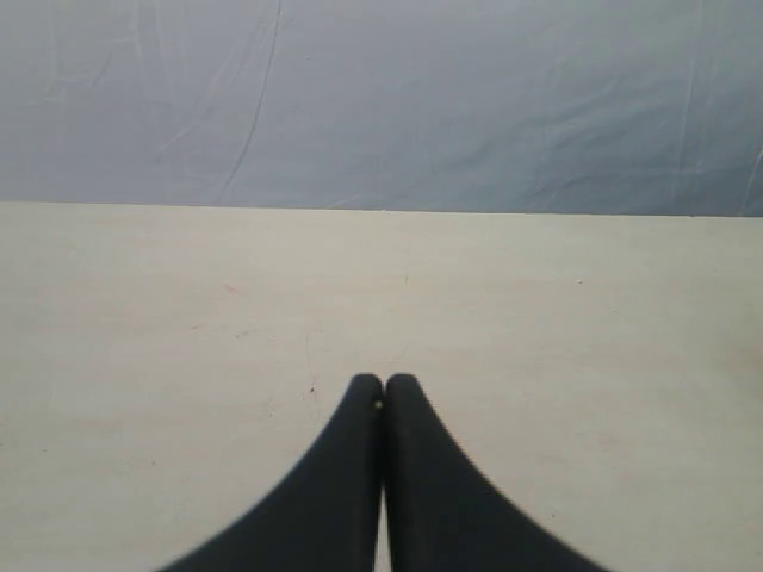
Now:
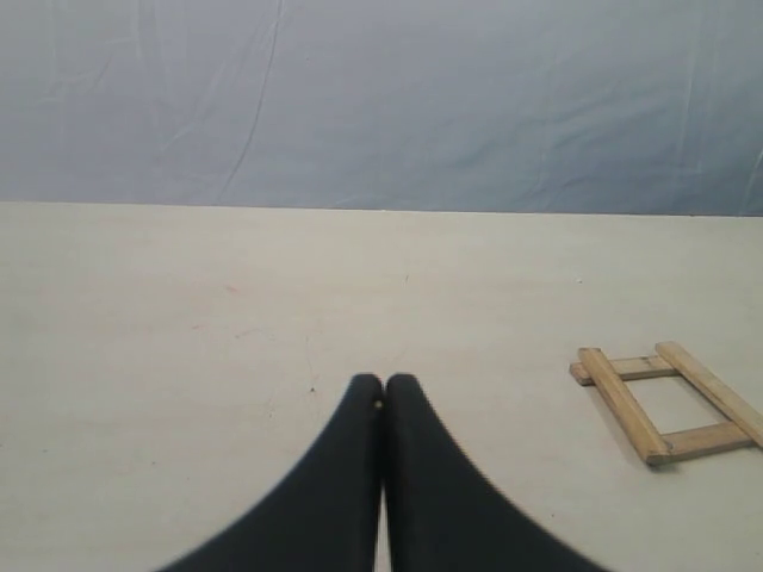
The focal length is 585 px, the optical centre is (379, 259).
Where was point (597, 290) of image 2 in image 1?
[598, 290]
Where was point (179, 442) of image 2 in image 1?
[179, 442]
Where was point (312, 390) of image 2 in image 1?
[312, 390]
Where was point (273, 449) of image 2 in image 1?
[273, 449]
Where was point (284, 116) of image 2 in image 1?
[284, 115]
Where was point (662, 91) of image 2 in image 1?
[662, 91]
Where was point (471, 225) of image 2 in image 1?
[471, 225]
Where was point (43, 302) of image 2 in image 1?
[42, 301]
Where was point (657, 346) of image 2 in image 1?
[658, 347]
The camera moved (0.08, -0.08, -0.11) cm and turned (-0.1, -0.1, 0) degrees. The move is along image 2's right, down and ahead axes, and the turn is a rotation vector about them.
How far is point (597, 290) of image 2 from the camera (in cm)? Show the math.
In image 1: (598, 290)
Lens distortion: small
Without the rotation = (598, 290) rotated by (0.1, 0.1, 0) degrees = (599, 289)
Parallax in x = 599 - 597 = 2 px, too small to triangulate
Depth ≈ 58.7 cm
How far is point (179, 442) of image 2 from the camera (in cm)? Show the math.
In image 1: (179, 442)
Lens distortion: small
Without the rotation = (179, 442) rotated by (0.1, 0.1, 0) degrees = (180, 441)
Parallax in x = 180 - 179 = 1 px, too small to triangulate
Depth ≈ 36.3 cm
